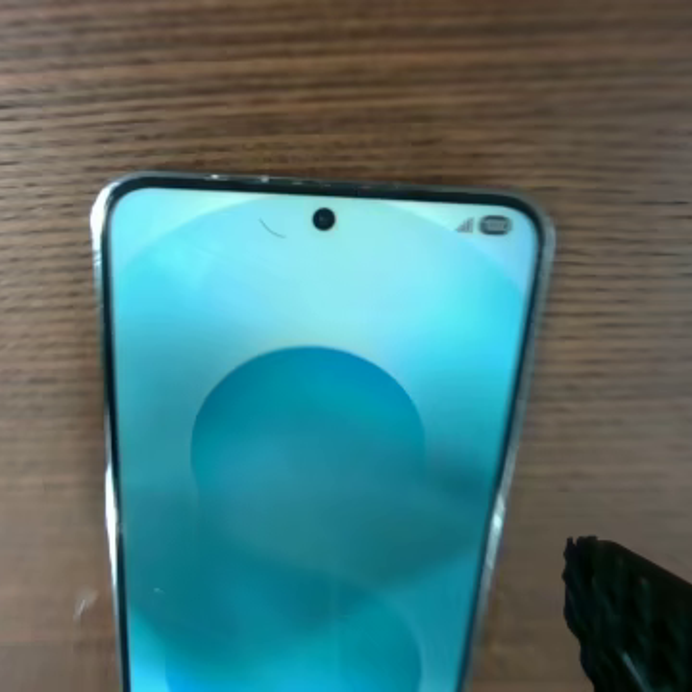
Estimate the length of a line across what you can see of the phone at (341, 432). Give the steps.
Real size ~ 7.0 cm
Opposite edges: (106, 432), (516, 432)
Size in pixels = 516 - 106 = 410 px
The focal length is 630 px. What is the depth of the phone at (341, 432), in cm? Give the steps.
Distance from the camera = focal length * real size / size in pixels = 630 * 7.0 / 410 = 10.8 cm
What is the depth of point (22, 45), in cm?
9.6
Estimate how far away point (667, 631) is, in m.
0.075
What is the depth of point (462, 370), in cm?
10.3
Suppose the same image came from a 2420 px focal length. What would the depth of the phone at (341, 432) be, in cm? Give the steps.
Distance from the camera = focal length * real size / size in pixels = 2420 * 7.0 / 410 = 41.3 cm
